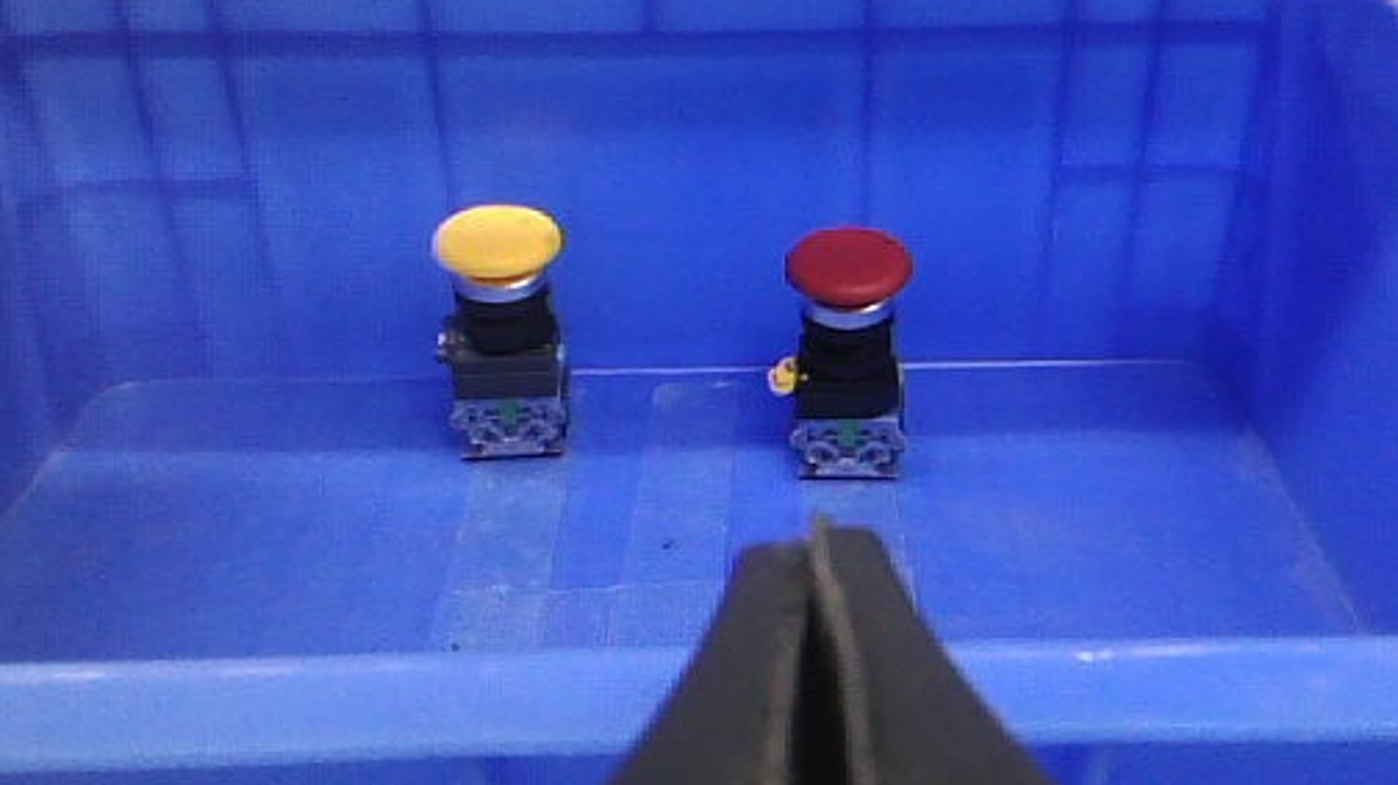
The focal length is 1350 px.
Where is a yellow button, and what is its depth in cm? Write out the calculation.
Position in the image: (489, 242)
Opposite edges: (434, 245), (561, 245)
Apparent span = 561 - 434 = 127 px
Actual span ≈ 3.7 cm
Depth = focal length * actual span / apparent span = 1350 * 3.7 / 127 = 39.3 cm
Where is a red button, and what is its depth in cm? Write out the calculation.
Position in the image: (844, 267)
Opposite edges: (786, 269), (911, 269)
Apparent span = 911 - 786 = 125 px
Actual span ≈ 3.6 cm
Depth = focal length * actual span / apparent span = 1350 * 3.6 / 125 = 38.9 cm
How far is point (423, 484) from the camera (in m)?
0.418
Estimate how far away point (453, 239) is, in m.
0.399
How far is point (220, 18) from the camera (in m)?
0.404
